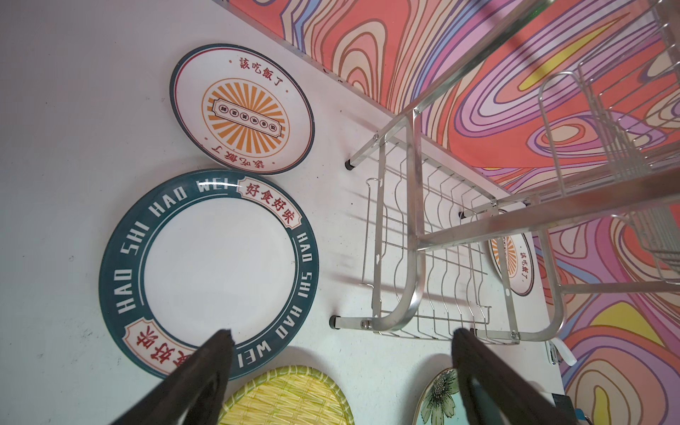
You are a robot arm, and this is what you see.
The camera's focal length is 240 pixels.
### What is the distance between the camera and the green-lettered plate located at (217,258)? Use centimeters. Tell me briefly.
25.9 centimeters.

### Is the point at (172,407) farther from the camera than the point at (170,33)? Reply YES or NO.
NO.

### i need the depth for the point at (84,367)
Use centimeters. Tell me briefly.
Maybe 19.2 centimeters.

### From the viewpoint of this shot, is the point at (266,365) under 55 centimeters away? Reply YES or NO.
YES.

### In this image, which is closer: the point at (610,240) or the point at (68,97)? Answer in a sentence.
The closer one is the point at (68,97).

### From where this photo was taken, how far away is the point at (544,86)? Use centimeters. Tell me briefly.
Close to 46.5 centimeters.

